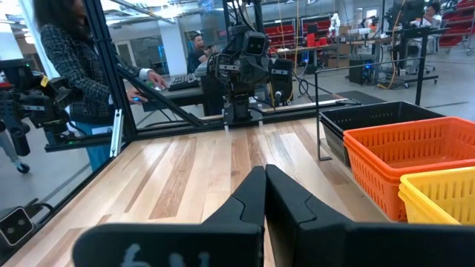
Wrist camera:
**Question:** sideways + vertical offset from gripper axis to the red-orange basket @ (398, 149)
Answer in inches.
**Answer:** Move 8.3 inches right and 3.2 inches down.

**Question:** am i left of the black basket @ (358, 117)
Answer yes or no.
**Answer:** yes

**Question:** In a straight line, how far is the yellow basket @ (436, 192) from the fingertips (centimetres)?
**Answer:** It measures 19.4 centimetres.

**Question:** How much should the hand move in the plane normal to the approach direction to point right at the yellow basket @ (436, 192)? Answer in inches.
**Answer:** Move the gripper 6.4 inches right and 2.6 inches down.

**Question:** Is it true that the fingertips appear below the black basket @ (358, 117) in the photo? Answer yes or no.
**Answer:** Yes.

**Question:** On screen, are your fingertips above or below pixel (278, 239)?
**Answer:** The fingertips appear above pixel (278, 239) in the picture.

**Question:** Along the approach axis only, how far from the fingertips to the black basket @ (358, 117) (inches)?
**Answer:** Estimated 13.0 inches.

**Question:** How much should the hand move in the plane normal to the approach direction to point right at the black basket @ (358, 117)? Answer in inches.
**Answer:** In the gripper frame, pointing the fingers straight at the black basket @ (358, 117) calls for a shift of 8.2 inches right and 2.8 inches down.

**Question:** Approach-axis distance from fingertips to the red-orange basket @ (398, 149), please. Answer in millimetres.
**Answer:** 212 millimetres or so.

